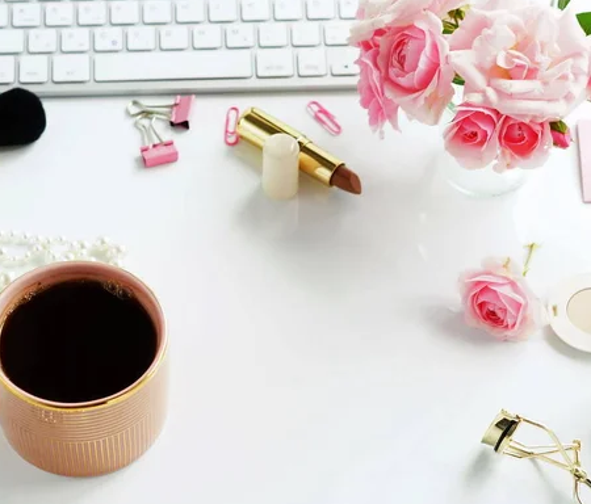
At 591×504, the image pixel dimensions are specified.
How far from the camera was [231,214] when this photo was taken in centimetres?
81

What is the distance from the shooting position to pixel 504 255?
0.80 meters

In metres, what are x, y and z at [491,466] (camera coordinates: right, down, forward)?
(0.12, 0.13, 0.69)

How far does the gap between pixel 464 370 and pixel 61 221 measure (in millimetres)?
304

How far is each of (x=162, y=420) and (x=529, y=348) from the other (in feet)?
0.83

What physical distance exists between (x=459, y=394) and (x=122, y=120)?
0.34 m

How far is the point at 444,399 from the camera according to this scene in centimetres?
72

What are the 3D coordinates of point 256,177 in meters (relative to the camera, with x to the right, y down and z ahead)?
(-0.03, -0.06, 0.84)

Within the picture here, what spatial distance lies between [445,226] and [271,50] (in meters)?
0.20

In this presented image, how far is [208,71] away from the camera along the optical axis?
2.85 ft

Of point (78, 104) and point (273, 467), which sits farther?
point (78, 104)

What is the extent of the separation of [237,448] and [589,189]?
1.12 ft

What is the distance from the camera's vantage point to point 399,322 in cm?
76

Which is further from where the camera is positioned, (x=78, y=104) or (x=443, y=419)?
(x=78, y=104)

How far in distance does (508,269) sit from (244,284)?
0.18m

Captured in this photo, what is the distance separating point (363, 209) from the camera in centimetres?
82

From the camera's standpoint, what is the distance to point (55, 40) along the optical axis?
866 mm

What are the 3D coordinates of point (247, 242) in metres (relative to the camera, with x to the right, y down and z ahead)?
(-0.03, -0.01, 0.80)

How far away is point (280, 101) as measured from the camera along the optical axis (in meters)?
0.87

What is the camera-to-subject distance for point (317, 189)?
83cm
